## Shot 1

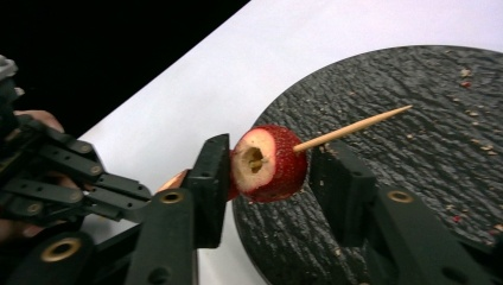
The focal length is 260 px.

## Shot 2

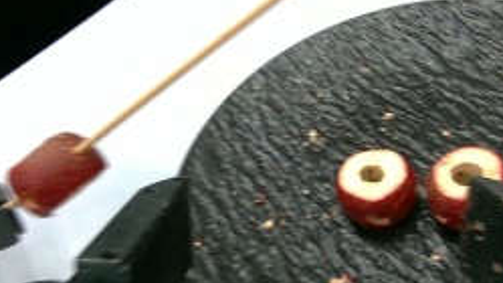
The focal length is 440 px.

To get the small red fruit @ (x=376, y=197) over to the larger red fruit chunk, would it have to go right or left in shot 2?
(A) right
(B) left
B
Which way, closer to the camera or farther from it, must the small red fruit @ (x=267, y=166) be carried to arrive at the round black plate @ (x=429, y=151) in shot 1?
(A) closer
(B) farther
B
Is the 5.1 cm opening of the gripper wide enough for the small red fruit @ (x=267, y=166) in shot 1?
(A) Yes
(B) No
A
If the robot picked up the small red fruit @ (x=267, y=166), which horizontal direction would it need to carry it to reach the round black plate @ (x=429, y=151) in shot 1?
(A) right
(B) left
A
